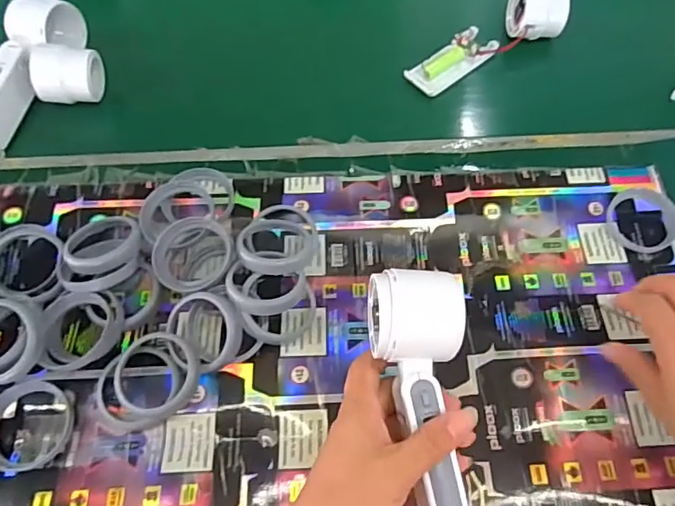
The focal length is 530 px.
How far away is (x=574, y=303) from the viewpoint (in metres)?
0.423

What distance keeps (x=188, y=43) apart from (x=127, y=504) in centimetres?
122.6

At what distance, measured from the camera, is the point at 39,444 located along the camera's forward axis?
1.286ft

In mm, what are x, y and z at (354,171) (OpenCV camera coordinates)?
(16, -74, 486)

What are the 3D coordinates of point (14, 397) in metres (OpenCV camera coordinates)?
(-0.233, 0.105, 0.405)

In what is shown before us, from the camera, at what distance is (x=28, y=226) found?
45.4cm

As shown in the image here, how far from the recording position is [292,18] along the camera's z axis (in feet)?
4.405

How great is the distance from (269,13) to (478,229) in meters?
1.093

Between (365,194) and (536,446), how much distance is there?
24.4cm

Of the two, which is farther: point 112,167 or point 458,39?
point 458,39

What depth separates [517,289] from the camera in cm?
43.0

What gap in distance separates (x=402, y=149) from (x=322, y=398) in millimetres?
244

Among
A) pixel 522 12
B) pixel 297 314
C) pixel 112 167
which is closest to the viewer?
pixel 297 314

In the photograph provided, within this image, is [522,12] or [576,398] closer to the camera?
[576,398]

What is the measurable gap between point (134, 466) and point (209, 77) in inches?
47.94

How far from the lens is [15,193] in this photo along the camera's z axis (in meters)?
0.480

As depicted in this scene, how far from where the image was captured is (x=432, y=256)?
1.475 ft

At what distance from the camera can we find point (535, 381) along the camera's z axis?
39.2 centimetres

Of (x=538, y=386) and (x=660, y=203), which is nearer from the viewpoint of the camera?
(x=538, y=386)

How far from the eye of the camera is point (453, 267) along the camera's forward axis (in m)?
0.444

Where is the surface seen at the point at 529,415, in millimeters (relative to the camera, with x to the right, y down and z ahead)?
(141, 119, 382)

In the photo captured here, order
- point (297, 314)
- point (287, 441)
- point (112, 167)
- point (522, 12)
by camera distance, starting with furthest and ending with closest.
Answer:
1. point (522, 12)
2. point (112, 167)
3. point (297, 314)
4. point (287, 441)
